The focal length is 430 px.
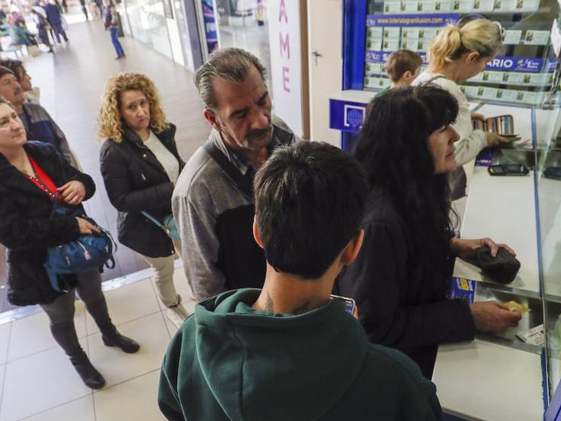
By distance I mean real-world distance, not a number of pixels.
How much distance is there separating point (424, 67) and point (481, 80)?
41 cm

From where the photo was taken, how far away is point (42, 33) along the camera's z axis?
14.3m

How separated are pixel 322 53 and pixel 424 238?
307 centimetres

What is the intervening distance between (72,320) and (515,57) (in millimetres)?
2959

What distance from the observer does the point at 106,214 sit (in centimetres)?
412

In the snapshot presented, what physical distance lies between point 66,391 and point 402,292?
2.14 metres

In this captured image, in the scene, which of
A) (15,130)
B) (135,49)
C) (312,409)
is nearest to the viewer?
(312,409)

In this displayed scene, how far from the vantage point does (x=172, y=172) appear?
7.69 feet

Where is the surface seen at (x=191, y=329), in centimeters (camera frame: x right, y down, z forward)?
(-19, 25, 88)

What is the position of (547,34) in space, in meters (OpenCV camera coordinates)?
(1.42, -0.94, 2.58)

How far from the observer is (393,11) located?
10.5 ft

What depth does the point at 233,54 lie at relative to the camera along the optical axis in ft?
4.95

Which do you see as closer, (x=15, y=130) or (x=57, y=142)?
(x=15, y=130)

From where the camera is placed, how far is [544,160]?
1.90 metres

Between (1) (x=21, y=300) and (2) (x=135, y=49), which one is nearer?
(1) (x=21, y=300)

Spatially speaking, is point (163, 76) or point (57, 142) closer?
point (57, 142)

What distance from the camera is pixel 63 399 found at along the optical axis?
91.7 inches

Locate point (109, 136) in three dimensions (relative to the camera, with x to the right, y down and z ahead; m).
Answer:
(-0.89, -0.38, 2.12)

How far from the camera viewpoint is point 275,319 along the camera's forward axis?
2.32 feet

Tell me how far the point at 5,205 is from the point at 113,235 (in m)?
2.11

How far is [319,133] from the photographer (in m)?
4.48

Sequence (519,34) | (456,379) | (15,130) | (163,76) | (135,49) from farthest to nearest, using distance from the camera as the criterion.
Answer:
1. (135,49)
2. (163,76)
3. (519,34)
4. (15,130)
5. (456,379)

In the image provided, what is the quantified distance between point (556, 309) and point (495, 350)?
19 centimetres
